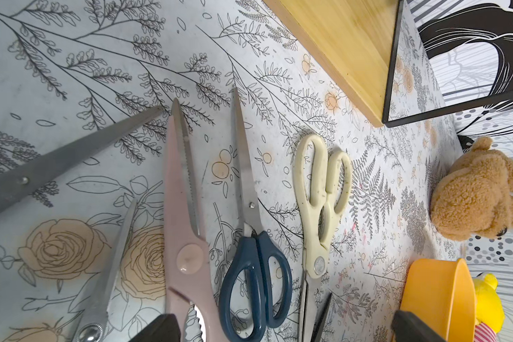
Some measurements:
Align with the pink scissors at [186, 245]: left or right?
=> Left.
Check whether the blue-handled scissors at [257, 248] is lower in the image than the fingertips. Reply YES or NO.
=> NO.
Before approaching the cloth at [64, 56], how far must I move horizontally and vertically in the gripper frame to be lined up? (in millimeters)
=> 101 mm to the left; 91 mm up.
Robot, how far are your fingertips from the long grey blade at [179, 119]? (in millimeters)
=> ~115 mm.
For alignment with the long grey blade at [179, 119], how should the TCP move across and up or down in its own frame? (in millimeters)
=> 59 mm to the left; 61 mm up.
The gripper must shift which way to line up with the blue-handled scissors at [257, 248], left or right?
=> Left.
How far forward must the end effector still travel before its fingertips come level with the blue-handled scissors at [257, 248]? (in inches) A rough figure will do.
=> ~3 in.
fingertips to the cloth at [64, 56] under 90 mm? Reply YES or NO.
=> NO.
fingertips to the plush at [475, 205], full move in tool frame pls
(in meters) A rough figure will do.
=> 0.32 m to the right; 0.10 m down; 0.27 m forward.
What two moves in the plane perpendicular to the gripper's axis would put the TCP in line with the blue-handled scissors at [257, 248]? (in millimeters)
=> 17 mm to the left; 24 mm down.
